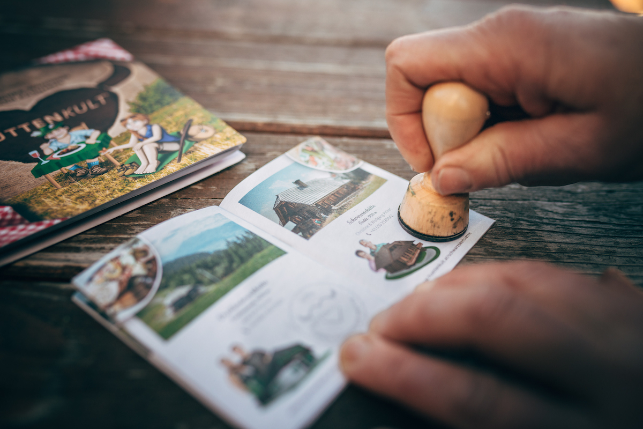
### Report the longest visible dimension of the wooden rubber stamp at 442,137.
0.08 metres

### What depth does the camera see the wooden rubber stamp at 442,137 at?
0.19 metres

